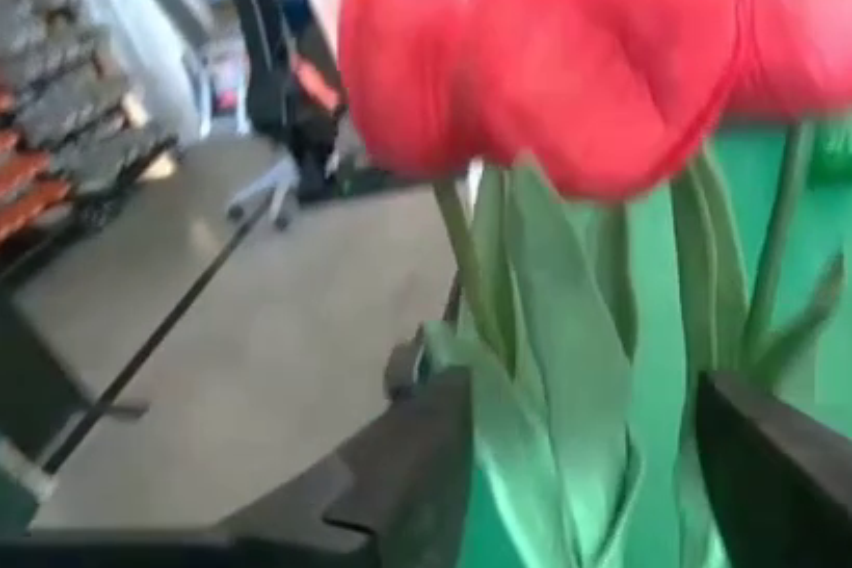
From this photo, how wide is the long green leaf at <564, 308>?
0.015m
i need the depth for the long green leaf at <564, 308>
A: 0.211m
B: 0.115m
B
For this image, determine the depth of the broad green leaf at <512, 444>.
A: 0.127m
B: 0.073m
C: 0.389m
D: 0.223m
A
If I drew a straight line from the broad green leaf at <512, 444> to the long green leaf at <564, 308>, how long would it be?
A: 0.007m
B: 0.014m
C: 0.030m
C
